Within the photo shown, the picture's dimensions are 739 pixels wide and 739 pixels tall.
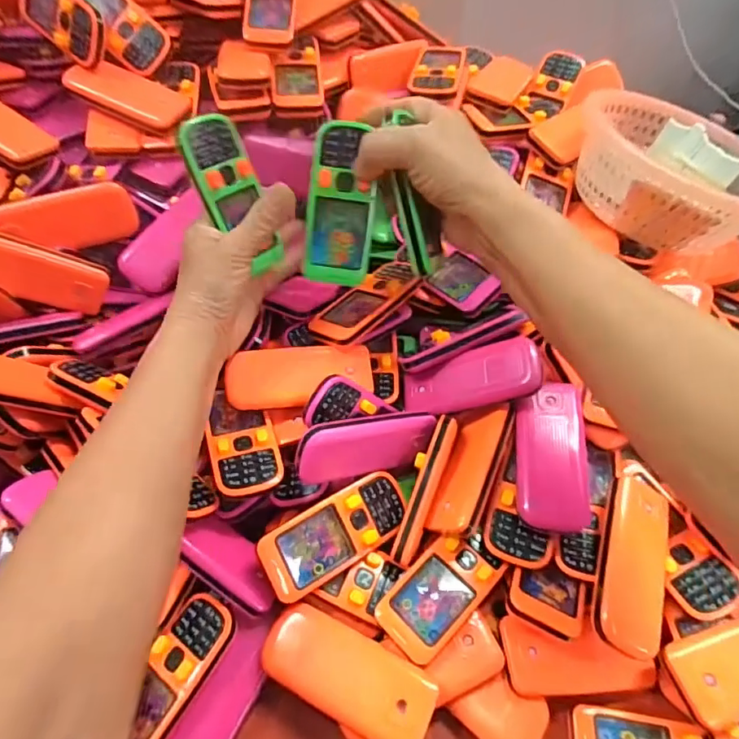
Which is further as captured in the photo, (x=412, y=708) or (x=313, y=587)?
(x=313, y=587)

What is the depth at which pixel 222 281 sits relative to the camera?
1.028 ft

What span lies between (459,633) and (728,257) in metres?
0.362

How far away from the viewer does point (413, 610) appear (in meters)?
0.313

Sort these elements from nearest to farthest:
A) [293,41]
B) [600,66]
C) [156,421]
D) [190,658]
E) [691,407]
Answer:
[691,407] → [156,421] → [190,658] → [293,41] → [600,66]

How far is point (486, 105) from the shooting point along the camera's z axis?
17.56 inches

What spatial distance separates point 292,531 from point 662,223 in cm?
34.0

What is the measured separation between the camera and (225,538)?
0.335 meters

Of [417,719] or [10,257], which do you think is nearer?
[417,719]

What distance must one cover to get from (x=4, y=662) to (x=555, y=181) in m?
0.469

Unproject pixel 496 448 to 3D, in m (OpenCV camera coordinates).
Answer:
(0.086, 0.053, 0.336)

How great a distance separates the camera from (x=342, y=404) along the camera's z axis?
0.337m

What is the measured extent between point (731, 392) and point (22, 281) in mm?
435

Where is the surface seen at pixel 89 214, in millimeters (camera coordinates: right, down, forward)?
(-214, -119, 379)

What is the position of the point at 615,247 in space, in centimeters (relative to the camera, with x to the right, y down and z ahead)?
(19.6, -9.7, 39.4)

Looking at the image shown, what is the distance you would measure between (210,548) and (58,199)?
28.3cm

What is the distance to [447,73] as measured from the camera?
1.422 feet

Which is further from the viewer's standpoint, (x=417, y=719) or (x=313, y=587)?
(x=313, y=587)

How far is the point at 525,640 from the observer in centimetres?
30.6

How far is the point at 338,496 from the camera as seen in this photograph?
0.332 metres

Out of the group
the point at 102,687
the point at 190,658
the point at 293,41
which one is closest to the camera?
the point at 102,687

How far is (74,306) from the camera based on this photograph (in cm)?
38.4

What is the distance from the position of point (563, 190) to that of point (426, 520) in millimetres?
303
